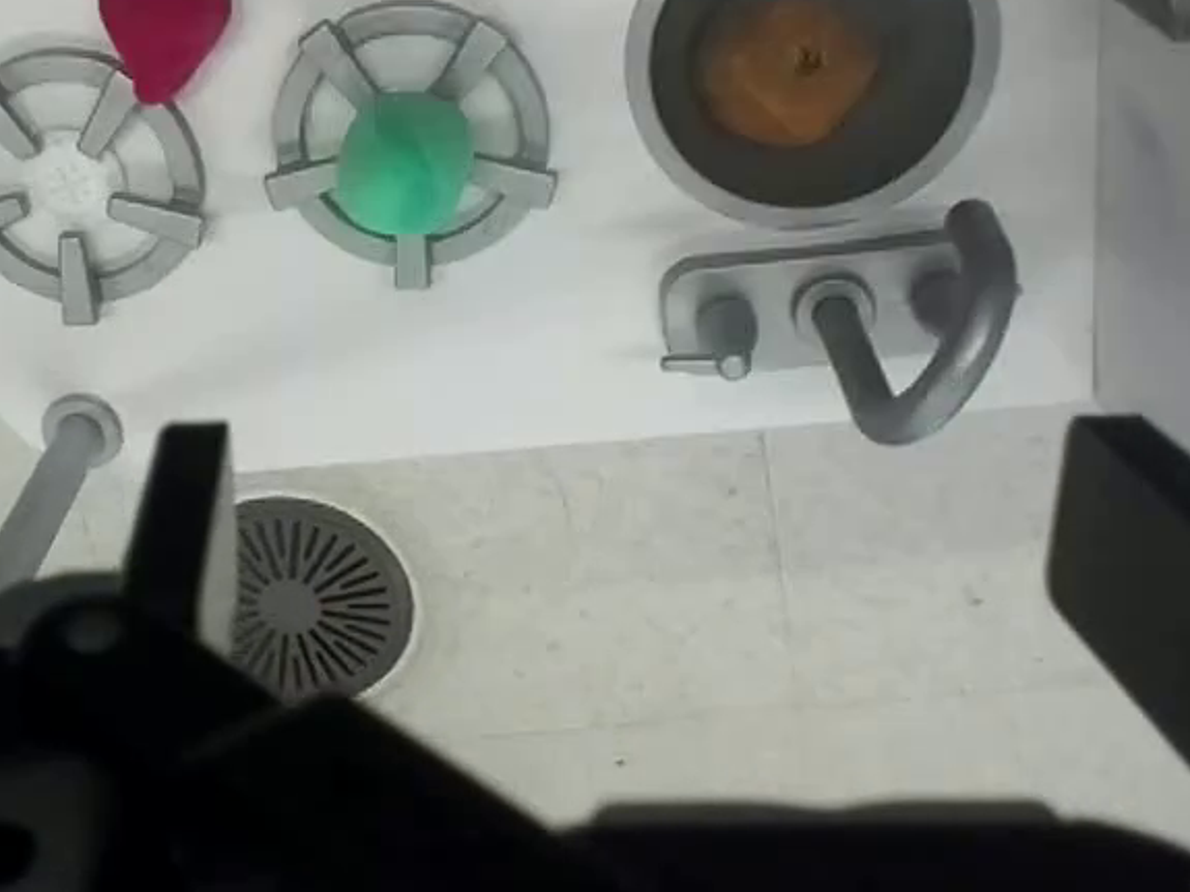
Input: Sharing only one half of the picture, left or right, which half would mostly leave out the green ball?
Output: Right
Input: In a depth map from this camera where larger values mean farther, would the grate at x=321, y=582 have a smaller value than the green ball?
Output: No
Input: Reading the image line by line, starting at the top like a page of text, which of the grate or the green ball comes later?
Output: The grate
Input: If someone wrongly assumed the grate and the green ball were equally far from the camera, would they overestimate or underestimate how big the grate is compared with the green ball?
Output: Underestimate
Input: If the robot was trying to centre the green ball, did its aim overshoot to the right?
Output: Yes
